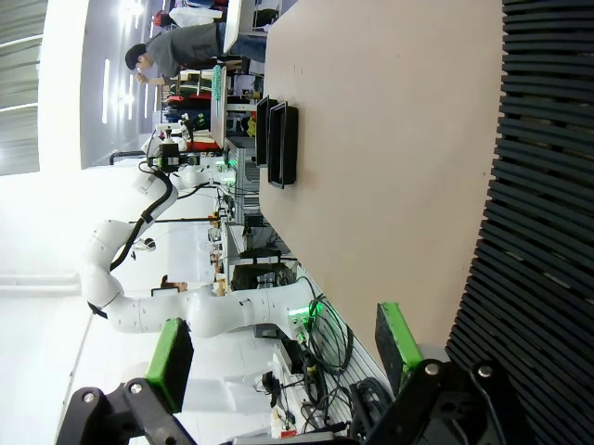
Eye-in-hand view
> Find the distance between the trays located at (x=283, y=145) and the camera. (in meters) Answer in JSON.
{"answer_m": 0.71}
> What distance separates the spot at pixel (x=36, y=407) from the trays located at (x=283, y=145)? (in meters) Answer in JSON.
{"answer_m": 3.44}
> Please identify which of the spot at pixel (x=329, y=266) and the spot at pixel (x=260, y=334) is nearest the camera. Answer in JSON.
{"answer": "spot at pixel (x=329, y=266)"}
> please estimate depth for the spot at pixel (x=429, y=88)
(in meters) Answer in JSON.
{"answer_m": 0.30}
> How far back from the spot at pixel (x=39, y=347) is the spot at pixel (x=53, y=290) along the optical axis? (in meters) Answer in JSON.
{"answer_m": 0.88}
> Need the closer of the spot at pixel (x=67, y=184) and the spot at pixel (x=36, y=407) to the camera. Answer in JSON.
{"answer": "spot at pixel (x=36, y=407)"}
